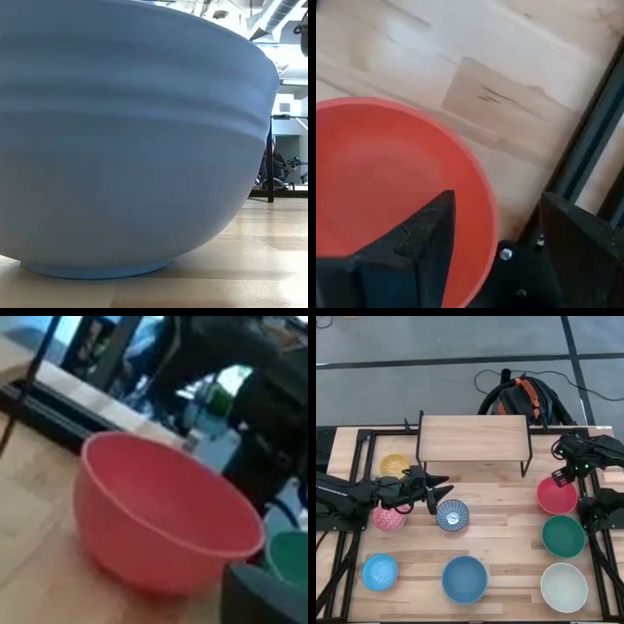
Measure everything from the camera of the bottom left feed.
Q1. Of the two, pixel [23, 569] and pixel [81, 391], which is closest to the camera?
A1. Pixel [23, 569]

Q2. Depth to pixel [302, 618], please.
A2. About 87 millimetres

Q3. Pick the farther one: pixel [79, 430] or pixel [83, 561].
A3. Pixel [79, 430]

